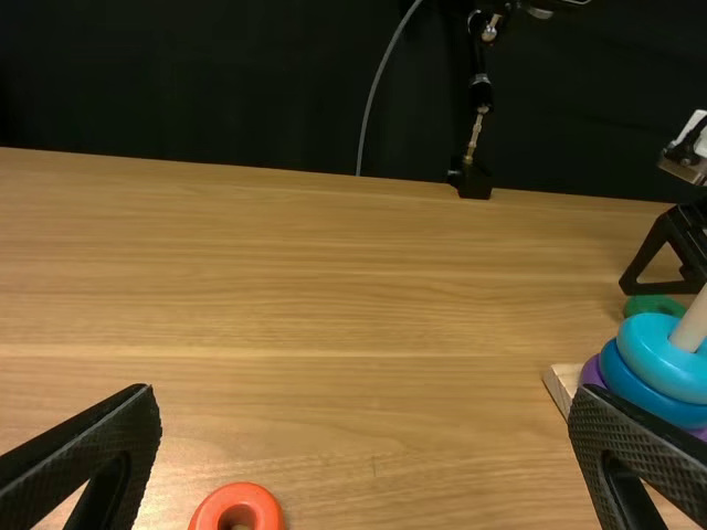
Point (388, 251) vs point (642, 128): is the first one farther from the camera?
[1] Yes [2] No
2
distance from camera to point (660, 46)?
[1] 1858 millimetres [2] 1108 millimetres [3] 3116 millimetres [4] 661 millimetres
4
Along the viewing direction, how far away is point (55, 129)?
[1] 127 millimetres [2] 603 millimetres [3] 277 millimetres [4] 1314 millimetres
2
Which object has the greater depth, point (552, 351) or point (439, 155)?
[1] point (439, 155) [2] point (552, 351)
1
